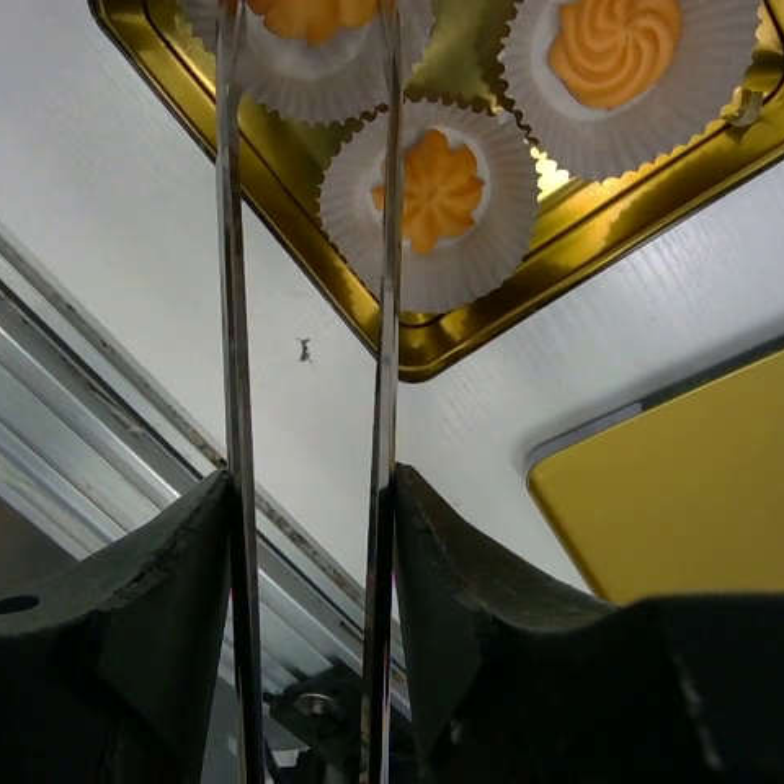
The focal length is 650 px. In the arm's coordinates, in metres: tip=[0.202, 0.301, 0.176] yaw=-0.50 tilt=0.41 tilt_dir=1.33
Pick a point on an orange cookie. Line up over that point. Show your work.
Orange cookie: at (443, 183)
Going straight down, the gripper lands at: (353, 318)
Offset right in the image ≈ 0.032 m
Offset up in the image ≈ 0.044 m
Image right, in the arm's axes = (cos(yaw), sin(yaw)) = (cos(-0.50), sin(-0.50)) = (0.878, -0.479)
Image up, in the arm's axes = (-sin(yaw), cos(yaw)) = (0.479, 0.878)
Move = offset right * image right + offset up * image up = 0.032 * (0.878, -0.479) + 0.044 * (0.479, 0.878) = (0.049, 0.023) m
Goal = tip + move = (0.202, 0.301) + (0.049, 0.023) = (0.251, 0.324) m
Length of the move = sqrt(0.049^2 + 0.023^2) = 0.054 m
Lined up before the move (within 0.02 m)? 0.054 >= 0.02, so no
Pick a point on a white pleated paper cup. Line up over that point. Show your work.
White pleated paper cup: at (596, 142)
Going straight down, the gripper lands at: (353, 318)
Offset right in the image ≈ 0.085 m
Offset up in the image ≈ 0.059 m
Image right, in the arm's axes = (cos(yaw), sin(yaw)) = (cos(-0.50), sin(-0.50)) = (0.878, -0.479)
Image up, in the arm's axes = (-sin(yaw), cos(yaw)) = (0.479, 0.878)
Move = offset right * image right + offset up * image up = 0.085 * (0.878, -0.479) + 0.059 * (0.479, 0.878) = (0.103, 0.011) m
Goal = tip + move = (0.202, 0.301) + (0.103, 0.011) = (0.305, 0.312) m
Length of the move = sqrt(0.103^2 + 0.011^2) = 0.104 m
Lined up before the move (within 0.02 m)? 0.104 >= 0.02, so no
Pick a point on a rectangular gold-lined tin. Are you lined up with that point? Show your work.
Rectangular gold-lined tin: at (588, 221)
Going straight down, the gripper lands at: (353, 318)
Offset right in the image ≈ 0.090 m
Offset up in the image ≈ 0.029 m
Image right, in the arm's axes = (cos(yaw), sin(yaw)) = (cos(-0.50), sin(-0.50)) = (0.878, -0.479)
Image up, in the arm's axes = (-sin(yaw), cos(yaw)) = (0.479, 0.878)
Move = offset right * image right + offset up * image up = 0.090 * (0.878, -0.479) + 0.029 * (0.479, 0.878) = (0.093, -0.018) m
Goal = tip + move = (0.202, 0.301) + (0.093, -0.018) = (0.295, 0.283) m
Length of the move = sqrt(0.093^2 + (-0.018)^2) = 0.095 m
Lined up (within 0.02 m)? 0.095 >= 0.02, so no
